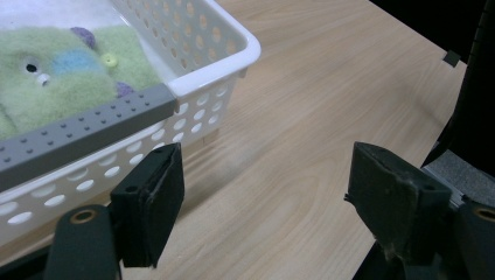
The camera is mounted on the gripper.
(1) Need depth of the green plush toy near x=64, y=76 from the camera. Measure in centimetres.
Solution: ~14.0 centimeters.
(2) Measured from the camera, is the spot at pixel x=49, y=208 farther than the spot at pixel x=425, y=251? True or false?
Solution: True.
(3) At what distance from the camera does the spot at pixel x=3, y=186 appear in centimetres?
Solution: ~8.3 centimeters.
